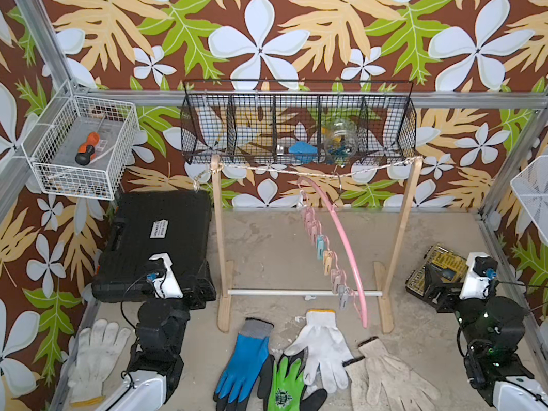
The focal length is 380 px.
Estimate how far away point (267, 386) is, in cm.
85.3
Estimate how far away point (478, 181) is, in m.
1.195
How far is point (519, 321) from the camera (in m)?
0.613
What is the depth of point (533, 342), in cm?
97.6
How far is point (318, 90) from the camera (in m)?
0.949
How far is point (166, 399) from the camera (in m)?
0.632
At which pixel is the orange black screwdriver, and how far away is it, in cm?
(87, 152), 81.3 cm
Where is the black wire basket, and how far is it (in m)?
(277, 123), 0.993 m
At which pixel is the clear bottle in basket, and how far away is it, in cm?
(343, 131), 93.5 cm
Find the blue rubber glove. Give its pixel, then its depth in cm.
(232, 395), 83.0 cm
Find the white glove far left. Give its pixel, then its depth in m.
(99, 346), 0.936 m
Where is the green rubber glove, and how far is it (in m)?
(288, 404), 0.841 m
